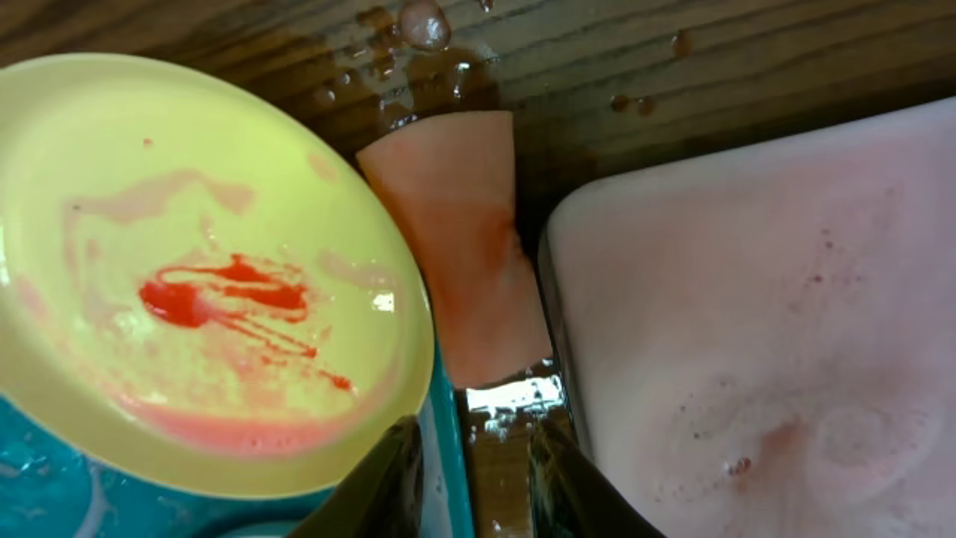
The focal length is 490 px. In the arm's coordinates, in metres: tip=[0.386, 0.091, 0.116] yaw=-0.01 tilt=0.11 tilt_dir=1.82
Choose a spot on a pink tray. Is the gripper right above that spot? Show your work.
Pink tray: at (747, 299)
Spot straight below the gripper: (481, 292)
Gap right in the picture ≈ 0.106 m
Gap up in the picture ≈ -0.011 m
Picture right, in the arm's axes = (cos(yaw), sin(yaw)) = (cos(-0.01), sin(-0.01)) = (1.000, -0.010)
Picture up, in the arm's axes = (-sin(yaw), cos(yaw)) = (0.010, 1.000)
Move = gap right · picture right + gap up · picture up = 0.106 · (1.000, -0.010) + (-0.011) · (0.010, 1.000) = (0.106, -0.012) m
Target = tip + move = (0.386, 0.091) + (0.106, -0.012) = (0.492, 0.079) m
Length of the move = √(0.106² + (-0.012)²) = 0.107 m
Lined up (within 0.02 m)? 0.107 ≥ 0.02, so no
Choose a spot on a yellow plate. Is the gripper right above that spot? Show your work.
Yellow plate: at (194, 269)
Spot straight below the gripper: (481, 292)
Gap right in the picture ≈ -0.112 m
Gap up in the picture ≈ 0.002 m
Picture right, in the arm's axes = (cos(yaw), sin(yaw)) = (cos(-0.01), sin(-0.01)) = (1.000, -0.010)
Picture up, in the arm's axes = (-sin(yaw), cos(yaw)) = (0.010, 1.000)
Move = gap right · picture right + gap up · picture up = -0.112 · (1.000, -0.010) + 0.002 · (0.010, 1.000) = (-0.112, 0.003) m
Target = tip + move = (0.386, 0.091) + (-0.112, 0.003) = (0.274, 0.094) m
Length of the move = √((-0.112)² + 0.003²) = 0.112 m
Lined up (within 0.02 m)? 0.112 ≥ 0.02, so no
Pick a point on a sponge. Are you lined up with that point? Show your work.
Sponge: at (456, 239)
Spot straight below the gripper: (481, 292)
Gap right in the picture ≈ -0.009 m
Gap up in the picture ≈ 0.020 m
Picture right, in the arm's axes = (cos(yaw), sin(yaw)) = (cos(-0.01), sin(-0.01)) = (1.000, -0.010)
Picture up, in the arm's axes = (-sin(yaw), cos(yaw)) = (0.010, 1.000)
Move = gap right · picture right + gap up · picture up = -0.009 · (1.000, -0.010) + 0.020 · (0.010, 1.000) = (-0.009, 0.020) m
Target = tip + move = (0.386, 0.091) + (-0.009, 0.020) = (0.377, 0.111) m
Length of the move = √((-0.009)² + 0.020²) = 0.022 m
Lined up (within 0.02 m)? 0.022 ≥ 0.02, so no
